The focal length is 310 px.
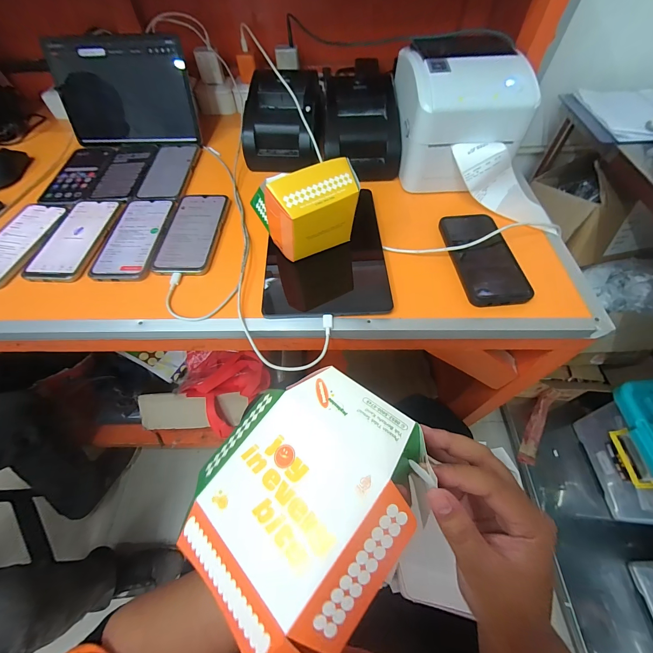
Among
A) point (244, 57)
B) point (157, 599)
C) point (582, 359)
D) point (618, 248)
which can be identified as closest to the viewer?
point (157, 599)

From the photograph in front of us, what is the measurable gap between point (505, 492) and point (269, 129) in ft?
1.97

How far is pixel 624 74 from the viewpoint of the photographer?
73.3cm

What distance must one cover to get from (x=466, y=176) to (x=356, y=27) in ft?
1.89

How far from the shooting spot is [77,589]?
65.4cm

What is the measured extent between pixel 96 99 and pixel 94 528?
47.16 inches

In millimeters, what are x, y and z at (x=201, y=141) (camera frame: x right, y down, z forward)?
(-250, -368, 614)

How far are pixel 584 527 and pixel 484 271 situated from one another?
0.99 metres

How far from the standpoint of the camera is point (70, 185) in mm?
554

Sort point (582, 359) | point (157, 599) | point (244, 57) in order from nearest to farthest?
point (157, 599) → point (244, 57) → point (582, 359)

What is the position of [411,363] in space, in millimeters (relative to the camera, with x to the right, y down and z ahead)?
(277, 121, 997)

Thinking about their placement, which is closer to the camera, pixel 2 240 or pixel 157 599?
pixel 157 599

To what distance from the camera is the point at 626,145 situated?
0.63 m

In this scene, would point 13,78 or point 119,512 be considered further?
point 119,512

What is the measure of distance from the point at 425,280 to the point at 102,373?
39.72 inches

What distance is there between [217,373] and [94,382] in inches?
15.48

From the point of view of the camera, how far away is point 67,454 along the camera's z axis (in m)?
0.91

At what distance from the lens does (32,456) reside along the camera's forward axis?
80.4cm

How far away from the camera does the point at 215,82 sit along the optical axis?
2.228 feet

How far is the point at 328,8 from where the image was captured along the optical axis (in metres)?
0.72

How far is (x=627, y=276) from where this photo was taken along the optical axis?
0.78m

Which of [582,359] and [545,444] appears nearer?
[582,359]

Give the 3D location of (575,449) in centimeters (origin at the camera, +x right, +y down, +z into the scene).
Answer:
(81.9, 40.3, 101.1)
